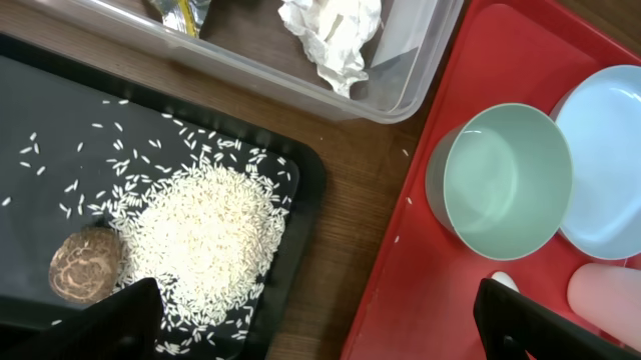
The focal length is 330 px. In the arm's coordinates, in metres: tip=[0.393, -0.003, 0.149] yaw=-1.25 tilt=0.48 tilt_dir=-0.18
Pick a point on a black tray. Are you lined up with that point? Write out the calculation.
Black tray: at (32, 309)
Going straight down, the gripper lands at: (270, 216)
Offset right in the picture ≈ -0.156 m
Offset up in the picture ≈ -0.059 m
Picture right, in the arm's axes = (cos(yaw), sin(yaw)) = (cos(-1.25), sin(-1.25)) = (0.315, -0.949)
Picture up, in the arm's axes = (-sin(yaw), cos(yaw)) = (0.949, 0.315)
Move = offset right × picture right + offset up × picture up = -0.156 × (0.315, -0.949) + (-0.059) × (0.949, 0.315) = (-0.105, 0.129) m
Goal = tip + move = (0.393, -0.003) + (-0.105, 0.129) = (0.288, 0.126) m
Length of the move = √((-0.105)² + 0.129²) = 0.166 m
Lined up (within 0.02 m)? 0.166 ≥ 0.02, so no
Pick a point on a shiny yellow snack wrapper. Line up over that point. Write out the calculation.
Shiny yellow snack wrapper: at (185, 20)
Going straight down, the gripper lands at: (270, 216)
Offset right in the picture ≈ -0.058 m
Offset up in the picture ≈ 0.133 m
Picture right, in the arm's axes = (cos(yaw), sin(yaw)) = (cos(-1.25), sin(-1.25)) = (0.315, -0.949)
Picture up, in the arm's axes = (-sin(yaw), cos(yaw)) = (0.949, 0.315)
Move = offset right × picture right + offset up × picture up = -0.058 × (0.315, -0.949) + 0.133 × (0.949, 0.315) = (0.108, 0.097) m
Goal = tip + move = (0.393, -0.003) + (0.108, 0.097) = (0.501, 0.094) m
Length of the move = √(0.108² + 0.097²) = 0.145 m
Lined up before the move (within 0.02 m)? 0.145 ≥ 0.02, so no
